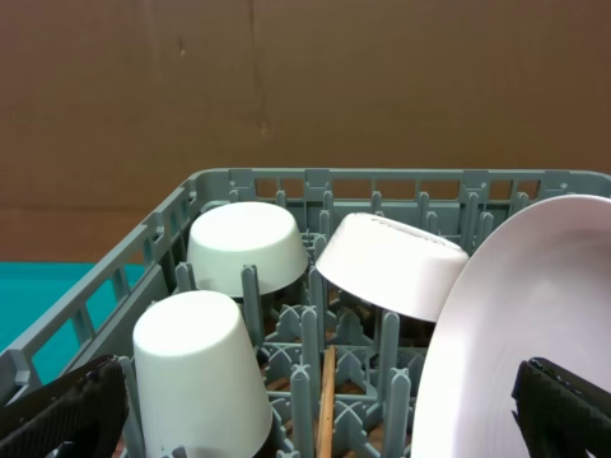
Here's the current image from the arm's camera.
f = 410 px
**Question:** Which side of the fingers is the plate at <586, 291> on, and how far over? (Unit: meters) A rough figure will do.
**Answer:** right 0.11

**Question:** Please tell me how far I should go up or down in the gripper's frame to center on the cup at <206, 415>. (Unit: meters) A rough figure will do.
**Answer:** down 0.11

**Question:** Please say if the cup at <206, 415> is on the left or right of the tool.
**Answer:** left

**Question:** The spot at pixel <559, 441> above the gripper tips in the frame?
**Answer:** no

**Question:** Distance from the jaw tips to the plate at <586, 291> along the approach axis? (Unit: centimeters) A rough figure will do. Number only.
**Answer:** 8

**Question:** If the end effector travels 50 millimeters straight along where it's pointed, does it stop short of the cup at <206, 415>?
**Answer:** yes

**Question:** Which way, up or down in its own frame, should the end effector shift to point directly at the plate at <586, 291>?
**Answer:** down

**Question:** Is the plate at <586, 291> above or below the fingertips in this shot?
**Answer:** above

